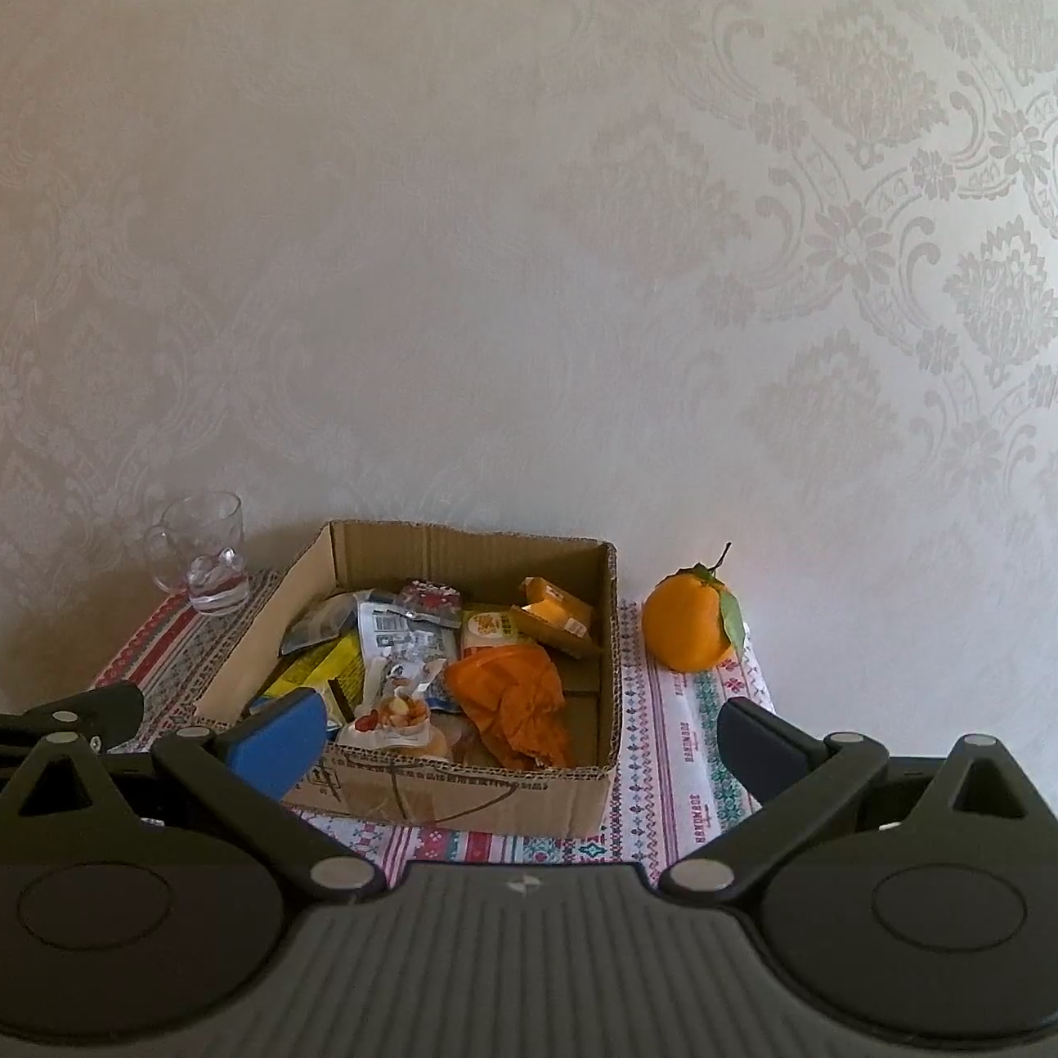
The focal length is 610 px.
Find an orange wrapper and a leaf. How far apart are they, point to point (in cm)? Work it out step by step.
Orange wrapper: pixel (516, 699), depth ≈ 39.4 cm
Leaf: pixel (732, 622), depth ≈ 46.1 cm
Offset across the image ≈ 17.6 cm
Depth offset = 46.1 - 39.4 = 6.7 cm
Distance = sqrt(offset across the image^2 + depth offset^2) = sqrt(17.6^2 + 6.7^2) = 18.8 cm
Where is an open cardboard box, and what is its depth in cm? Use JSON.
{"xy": [463, 791], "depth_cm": 31.5}
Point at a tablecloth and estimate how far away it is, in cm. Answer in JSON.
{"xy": [676, 732], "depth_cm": 43.0}
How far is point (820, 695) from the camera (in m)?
0.607
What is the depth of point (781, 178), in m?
0.380
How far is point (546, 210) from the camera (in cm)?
41.4
